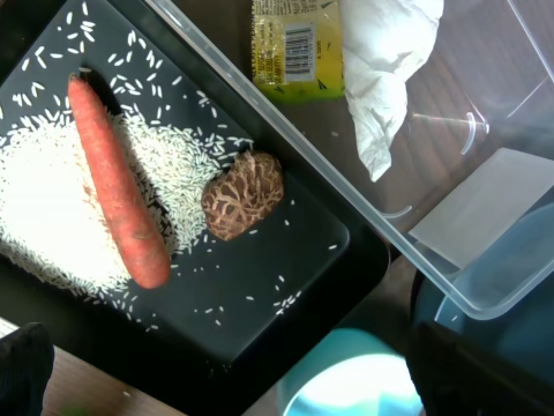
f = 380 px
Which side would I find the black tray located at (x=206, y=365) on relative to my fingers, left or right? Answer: left
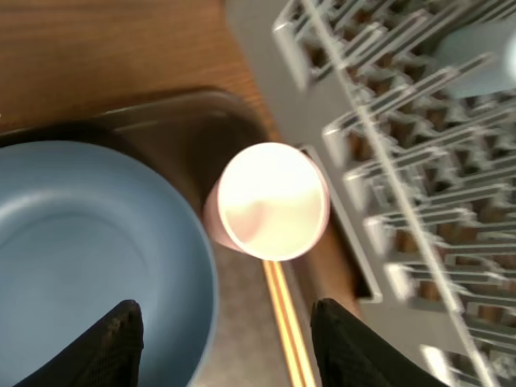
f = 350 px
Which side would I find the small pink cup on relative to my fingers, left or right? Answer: right
